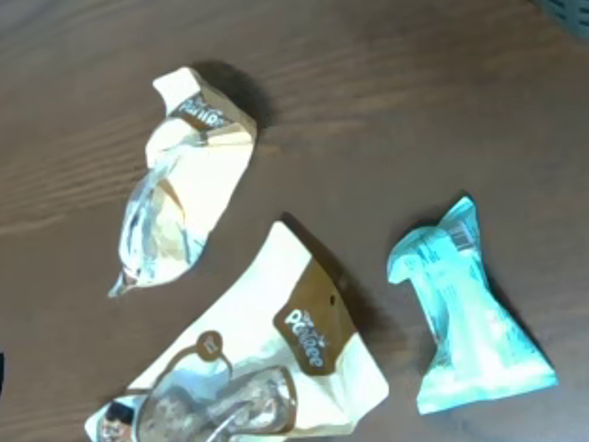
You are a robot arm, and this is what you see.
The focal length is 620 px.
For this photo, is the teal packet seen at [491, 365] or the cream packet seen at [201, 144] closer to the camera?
Of the teal packet seen at [491, 365] and the cream packet seen at [201, 144], the camera is closer to the teal packet.
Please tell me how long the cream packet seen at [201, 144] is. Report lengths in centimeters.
Along its longest axis, the cream packet seen at [201, 144] measures 16.0 centimeters.
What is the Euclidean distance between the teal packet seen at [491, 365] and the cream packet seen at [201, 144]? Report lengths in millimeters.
As the crow flies, the teal packet seen at [491, 365] to the cream packet seen at [201, 144] is 255 millimeters.
